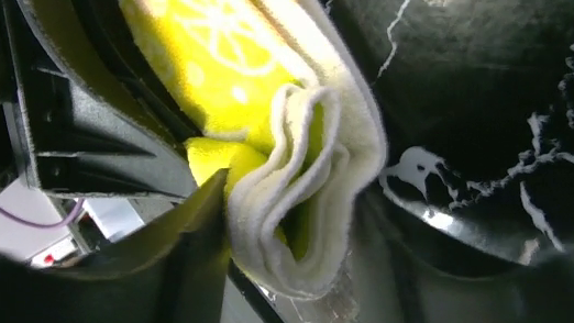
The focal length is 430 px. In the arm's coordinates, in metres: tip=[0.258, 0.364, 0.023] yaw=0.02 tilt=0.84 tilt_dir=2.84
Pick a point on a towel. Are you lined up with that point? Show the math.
Towel: pixel (229, 23)
Going straight down, the gripper lands at: (321, 155)
Offset right in the image ≈ -0.025 m
Offset up in the image ≈ 0.050 m
Image right, in the arm's axes = (cos(yaw), sin(yaw)) = (cos(0.02), sin(0.02)) = (1.000, 0.020)
Image up, in the arm's axes = (-sin(yaw), cos(yaw)) = (-0.020, 1.000)
Move = offset right × image right + offset up × image up = -0.025 × (1.000, 0.020) + 0.050 × (-0.020, 1.000) = (-0.026, 0.050) m
New position = tip + move = (0.258, 0.364) + (-0.026, 0.050) = (0.232, 0.414) m
Distance to move = √((-0.026)² + 0.050²) = 0.056 m
Lined up (within 0.02 m)? 0.056 ≥ 0.02, so no
